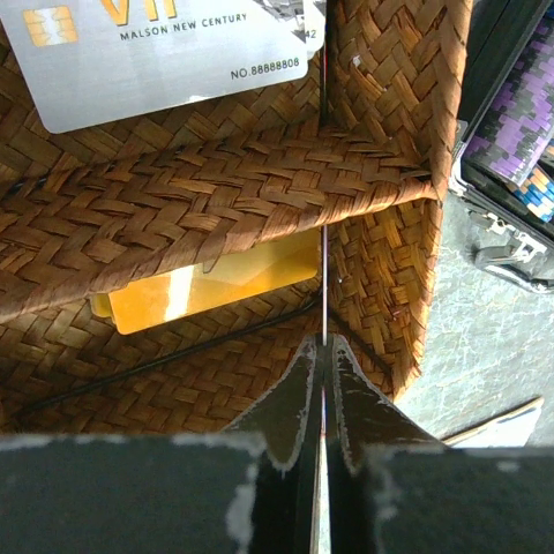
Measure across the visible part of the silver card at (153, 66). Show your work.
Real span: about 8.5 cm
Edges: (20, 66), (307, 66)
Apparent span = 307 - 20 = 287 px
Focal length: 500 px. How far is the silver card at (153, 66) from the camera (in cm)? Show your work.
Distance from the camera = focal length * real span / apparent span = 500 * 8.5 / 287 = 14.8 cm
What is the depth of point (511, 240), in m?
0.291
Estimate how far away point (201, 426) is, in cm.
19.9
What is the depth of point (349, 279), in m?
0.237
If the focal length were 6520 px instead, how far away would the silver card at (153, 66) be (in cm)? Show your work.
Distance from the camera = focal length * real span / apparent span = 6520 * 8.5 / 287 = 193.1 cm
